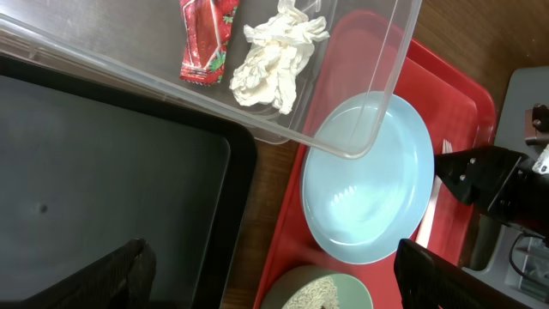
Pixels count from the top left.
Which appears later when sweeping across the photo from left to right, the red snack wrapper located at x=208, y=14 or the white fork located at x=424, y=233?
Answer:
the white fork
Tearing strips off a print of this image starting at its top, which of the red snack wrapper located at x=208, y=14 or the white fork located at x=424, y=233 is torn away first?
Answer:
the red snack wrapper
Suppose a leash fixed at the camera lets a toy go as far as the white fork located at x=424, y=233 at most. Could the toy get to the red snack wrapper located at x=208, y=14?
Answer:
yes
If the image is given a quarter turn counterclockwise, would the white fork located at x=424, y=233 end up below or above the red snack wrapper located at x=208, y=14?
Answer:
above
